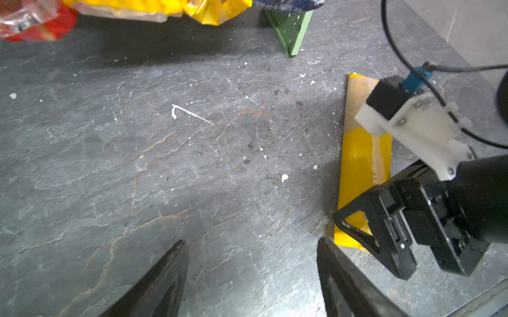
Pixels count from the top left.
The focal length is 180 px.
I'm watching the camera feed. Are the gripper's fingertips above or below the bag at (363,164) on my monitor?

Below.

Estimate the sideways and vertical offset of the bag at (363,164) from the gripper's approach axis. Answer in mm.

Right 149 mm, then down 35 mm.

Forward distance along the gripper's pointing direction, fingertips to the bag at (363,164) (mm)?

145 mm.

